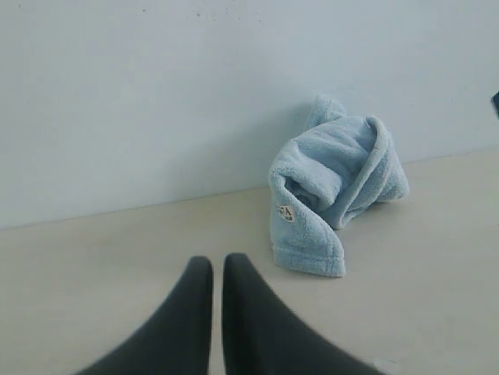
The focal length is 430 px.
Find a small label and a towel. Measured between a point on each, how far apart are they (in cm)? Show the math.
Small label: at (286, 214), depth ≈ 49.1 cm
Towel: at (332, 194), depth ≈ 51.4 cm
Gap across the image ≈ 6.2 cm
Depth gap = 51.4 - 49.1 = 2.3 cm
Straight-line distance = √(gap across the image² + depth gap²) = √(6.2² + 2.3²) = 6.6 cm
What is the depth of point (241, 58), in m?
0.640
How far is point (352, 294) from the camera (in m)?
0.451
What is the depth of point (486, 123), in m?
0.782
